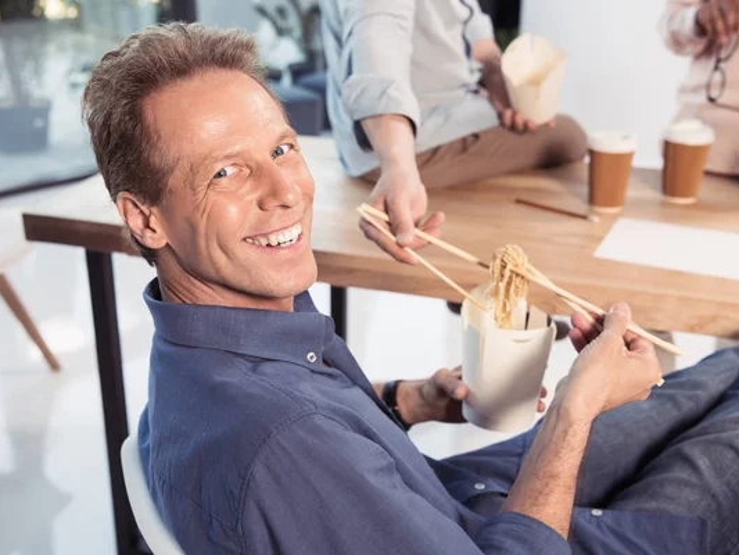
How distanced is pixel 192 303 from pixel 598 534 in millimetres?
632

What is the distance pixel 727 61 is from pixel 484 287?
3.34 ft

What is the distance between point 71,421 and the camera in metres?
2.59

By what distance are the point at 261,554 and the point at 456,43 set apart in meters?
1.50

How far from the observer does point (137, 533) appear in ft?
6.66

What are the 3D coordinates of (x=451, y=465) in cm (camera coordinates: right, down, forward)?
(13, 30, 141)

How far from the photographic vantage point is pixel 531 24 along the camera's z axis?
4874mm

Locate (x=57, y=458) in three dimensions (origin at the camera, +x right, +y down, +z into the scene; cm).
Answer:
(-87, 50, 242)

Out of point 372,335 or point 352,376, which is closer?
point 352,376

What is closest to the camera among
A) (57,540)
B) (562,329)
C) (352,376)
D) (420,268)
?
(352,376)

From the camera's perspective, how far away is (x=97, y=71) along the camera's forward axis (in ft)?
3.51

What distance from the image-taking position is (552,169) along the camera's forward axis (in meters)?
2.01

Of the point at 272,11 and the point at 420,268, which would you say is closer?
the point at 420,268

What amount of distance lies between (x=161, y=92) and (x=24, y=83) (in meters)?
4.08

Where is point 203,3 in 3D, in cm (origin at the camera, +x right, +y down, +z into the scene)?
(-104, -171, 542)

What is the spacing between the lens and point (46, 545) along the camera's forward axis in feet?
6.88

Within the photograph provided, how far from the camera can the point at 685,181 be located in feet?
5.69

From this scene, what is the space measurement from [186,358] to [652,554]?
683mm

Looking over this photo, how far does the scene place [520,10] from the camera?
498 cm

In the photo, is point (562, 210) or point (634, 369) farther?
point (562, 210)

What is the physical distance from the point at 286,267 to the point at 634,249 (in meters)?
0.71

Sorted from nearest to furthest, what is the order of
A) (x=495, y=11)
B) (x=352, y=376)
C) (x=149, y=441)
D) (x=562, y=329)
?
1. (x=149, y=441)
2. (x=352, y=376)
3. (x=562, y=329)
4. (x=495, y=11)

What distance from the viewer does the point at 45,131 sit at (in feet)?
16.0
